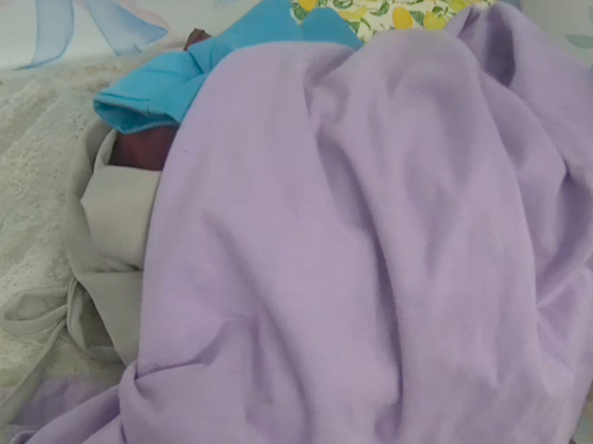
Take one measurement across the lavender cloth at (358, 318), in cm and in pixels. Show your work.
Actual size: about 22.8 cm
Opposite edges: (155, 206), (570, 435)
Apparent size = sqrt((570 - 155)^2 + (435 - 206)^2) = 474 px
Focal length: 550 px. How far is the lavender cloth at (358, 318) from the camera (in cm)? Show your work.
Distance = focal length * actual size / apparent size = 550 * 22.8 / 474 = 26.5 cm
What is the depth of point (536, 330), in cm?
25.6
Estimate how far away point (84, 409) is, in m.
0.254
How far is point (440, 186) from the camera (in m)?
0.252
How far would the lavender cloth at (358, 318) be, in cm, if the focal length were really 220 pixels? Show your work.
Distance = focal length * actual size / apparent size = 220 * 22.8 / 474 = 10.6 cm
